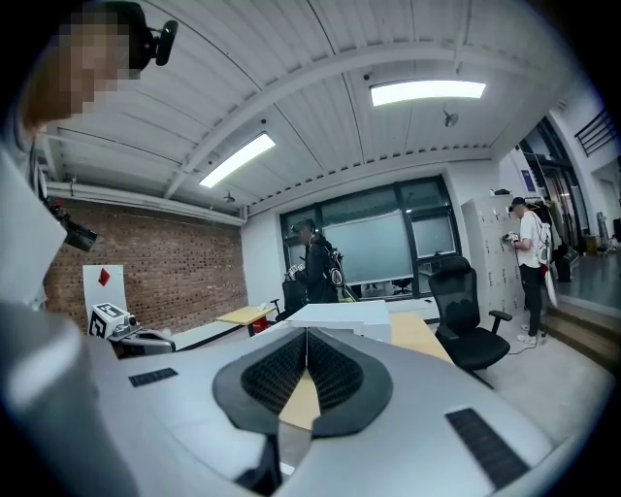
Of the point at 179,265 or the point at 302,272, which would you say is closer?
the point at 302,272

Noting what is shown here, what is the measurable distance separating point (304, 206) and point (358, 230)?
4.398ft

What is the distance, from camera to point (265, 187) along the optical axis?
273.5 centimetres

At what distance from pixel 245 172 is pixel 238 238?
6.071 feet

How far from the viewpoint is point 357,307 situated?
70.2 cm

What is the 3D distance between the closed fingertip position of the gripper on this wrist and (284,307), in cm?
295.5

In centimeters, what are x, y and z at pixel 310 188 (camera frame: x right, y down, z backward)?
(5.0, -129.1, -277.6)

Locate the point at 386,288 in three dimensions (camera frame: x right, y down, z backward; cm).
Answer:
(154.5, 68.9, -261.5)

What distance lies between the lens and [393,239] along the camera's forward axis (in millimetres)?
2550

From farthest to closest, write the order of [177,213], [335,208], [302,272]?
[335,208] > [177,213] > [302,272]

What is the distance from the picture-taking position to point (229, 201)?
7.283 ft

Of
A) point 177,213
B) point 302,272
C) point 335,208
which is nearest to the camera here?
point 302,272

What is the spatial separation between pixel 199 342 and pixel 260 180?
3.24 metres

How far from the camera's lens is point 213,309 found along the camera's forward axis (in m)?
2.61

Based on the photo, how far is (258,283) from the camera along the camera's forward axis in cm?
338.9

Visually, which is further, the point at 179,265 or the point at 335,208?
the point at 335,208

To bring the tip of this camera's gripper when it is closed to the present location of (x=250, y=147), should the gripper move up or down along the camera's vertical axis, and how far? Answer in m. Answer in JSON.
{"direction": "up", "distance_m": 1.167}

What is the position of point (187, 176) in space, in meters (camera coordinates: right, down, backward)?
(-1.911, -1.236, -1.790)

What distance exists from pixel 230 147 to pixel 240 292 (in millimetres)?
3012

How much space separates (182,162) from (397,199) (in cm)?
368.0

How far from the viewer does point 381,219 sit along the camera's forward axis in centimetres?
263.7

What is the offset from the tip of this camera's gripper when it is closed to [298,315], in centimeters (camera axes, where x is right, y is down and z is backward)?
(-3.8, 25.5, -58.1)

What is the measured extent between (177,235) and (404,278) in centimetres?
429.4

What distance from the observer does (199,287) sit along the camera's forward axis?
242.0cm

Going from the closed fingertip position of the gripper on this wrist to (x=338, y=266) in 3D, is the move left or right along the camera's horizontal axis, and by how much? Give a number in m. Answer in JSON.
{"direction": "right", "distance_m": 0.323}

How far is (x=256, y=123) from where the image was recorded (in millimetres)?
1301

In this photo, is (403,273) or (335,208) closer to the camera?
(403,273)
